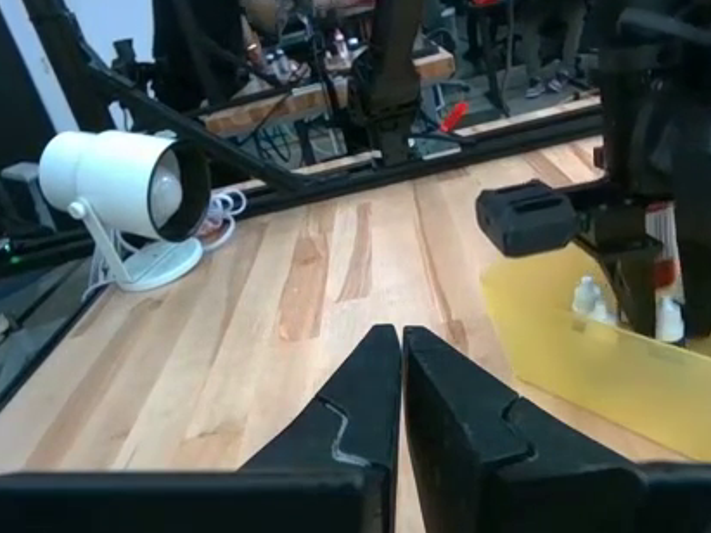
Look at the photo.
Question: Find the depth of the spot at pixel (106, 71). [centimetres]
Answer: 69.2 centimeters.

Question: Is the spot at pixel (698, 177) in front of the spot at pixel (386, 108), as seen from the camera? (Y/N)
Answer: Y.

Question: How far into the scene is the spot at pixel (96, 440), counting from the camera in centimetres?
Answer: 39.7 centimeters.

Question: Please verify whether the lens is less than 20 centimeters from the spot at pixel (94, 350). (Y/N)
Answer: N.

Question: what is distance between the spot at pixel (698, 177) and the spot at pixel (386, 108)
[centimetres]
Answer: 50.1 centimeters.

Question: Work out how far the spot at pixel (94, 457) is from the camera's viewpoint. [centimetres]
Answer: 38.1 centimeters.

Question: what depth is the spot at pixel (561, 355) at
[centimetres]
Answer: 29.8 centimeters.

